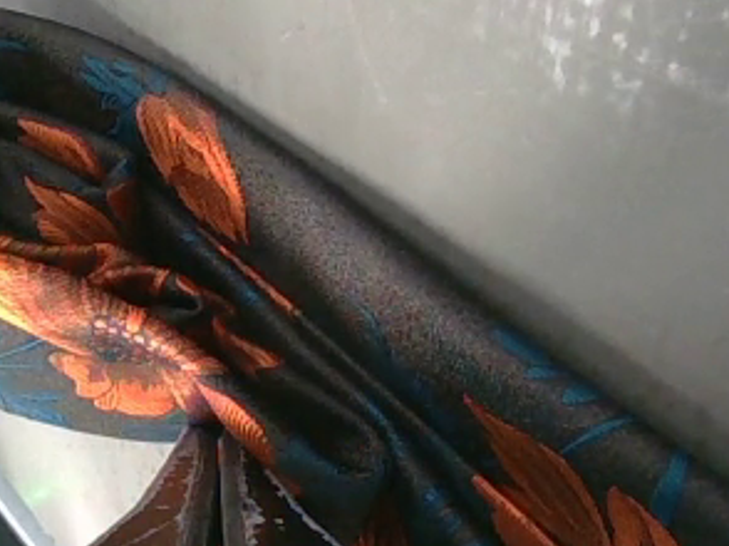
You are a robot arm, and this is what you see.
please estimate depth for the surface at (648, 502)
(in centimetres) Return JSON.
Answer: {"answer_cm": 9.0}
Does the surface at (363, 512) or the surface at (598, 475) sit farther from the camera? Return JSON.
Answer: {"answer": "surface at (363, 512)"}
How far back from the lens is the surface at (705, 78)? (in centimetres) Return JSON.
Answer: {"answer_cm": 7.3}
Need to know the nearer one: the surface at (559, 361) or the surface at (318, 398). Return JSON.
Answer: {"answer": "surface at (559, 361)"}
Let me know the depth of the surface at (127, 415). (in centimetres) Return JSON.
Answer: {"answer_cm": 13.5}
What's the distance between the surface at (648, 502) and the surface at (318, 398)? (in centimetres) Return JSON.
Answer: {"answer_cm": 4.2}
